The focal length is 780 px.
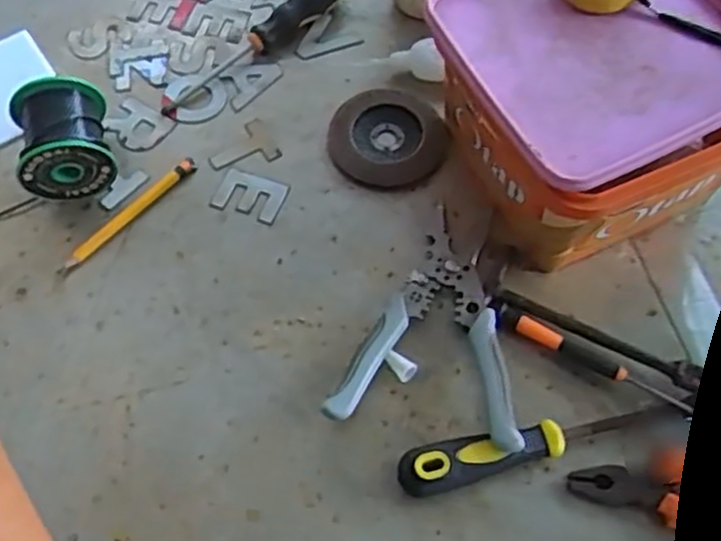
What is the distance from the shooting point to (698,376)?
0.523 m

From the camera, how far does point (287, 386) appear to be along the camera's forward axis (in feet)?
1.795

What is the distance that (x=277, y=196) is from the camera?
24.40 inches

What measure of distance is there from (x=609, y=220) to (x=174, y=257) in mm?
319

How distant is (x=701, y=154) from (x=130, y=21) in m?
0.501

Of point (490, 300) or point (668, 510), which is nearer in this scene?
point (668, 510)

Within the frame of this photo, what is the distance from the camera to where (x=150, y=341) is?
56.2cm

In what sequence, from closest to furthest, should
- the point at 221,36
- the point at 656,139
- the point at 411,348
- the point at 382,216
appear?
the point at 656,139 → the point at 411,348 → the point at 382,216 → the point at 221,36

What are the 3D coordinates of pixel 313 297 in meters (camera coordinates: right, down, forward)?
(-0.035, 0.020, 0.576)

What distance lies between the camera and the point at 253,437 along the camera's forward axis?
53.2cm

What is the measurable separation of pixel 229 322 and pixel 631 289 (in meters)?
0.299

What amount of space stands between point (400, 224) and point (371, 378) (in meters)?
0.129

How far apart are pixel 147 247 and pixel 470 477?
28.9 centimetres

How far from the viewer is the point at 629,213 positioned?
53.3 cm

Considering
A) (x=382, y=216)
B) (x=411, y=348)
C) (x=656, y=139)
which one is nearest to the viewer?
(x=656, y=139)

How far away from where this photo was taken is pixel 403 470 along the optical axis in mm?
503

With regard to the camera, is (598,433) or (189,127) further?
(189,127)

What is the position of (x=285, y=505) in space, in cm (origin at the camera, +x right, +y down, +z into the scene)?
(-4.8, 15.1, 51.0)

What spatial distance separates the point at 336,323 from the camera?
568 millimetres

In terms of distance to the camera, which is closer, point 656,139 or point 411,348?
point 656,139

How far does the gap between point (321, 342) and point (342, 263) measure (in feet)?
0.207

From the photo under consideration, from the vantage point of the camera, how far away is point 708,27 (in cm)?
53.3

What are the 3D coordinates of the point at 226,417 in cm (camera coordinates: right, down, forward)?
(-9.1, 10.0, 53.7)
